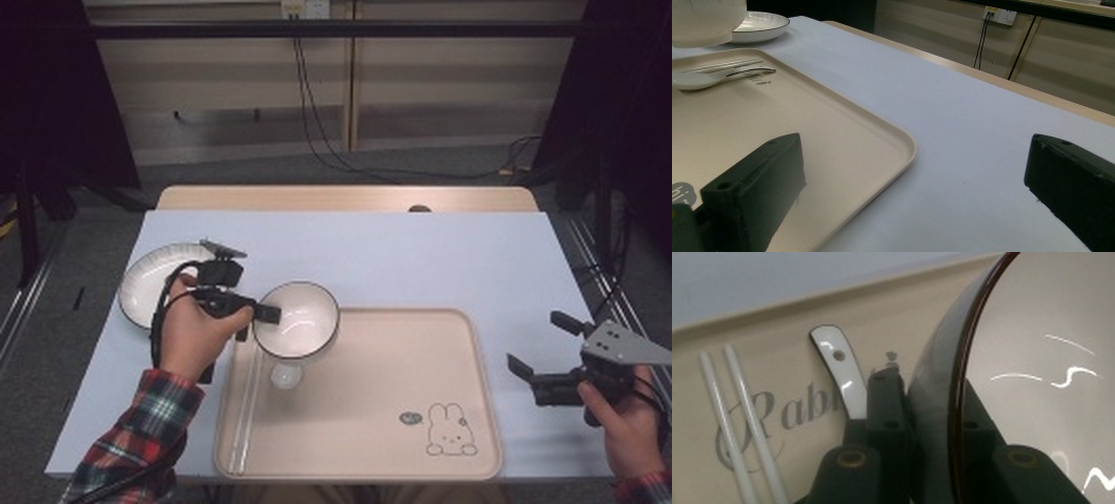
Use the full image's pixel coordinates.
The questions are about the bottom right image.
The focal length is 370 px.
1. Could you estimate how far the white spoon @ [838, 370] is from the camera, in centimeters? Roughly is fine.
roughly 18 cm
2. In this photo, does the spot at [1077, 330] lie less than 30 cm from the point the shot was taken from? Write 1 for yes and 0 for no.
1
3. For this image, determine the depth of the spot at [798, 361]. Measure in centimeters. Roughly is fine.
roughly 18 cm
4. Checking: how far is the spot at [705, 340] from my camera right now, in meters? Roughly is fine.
roughly 0.16 m
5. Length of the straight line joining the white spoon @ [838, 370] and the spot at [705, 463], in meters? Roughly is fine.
roughly 0.07 m
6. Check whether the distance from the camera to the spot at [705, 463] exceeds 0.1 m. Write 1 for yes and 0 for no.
1
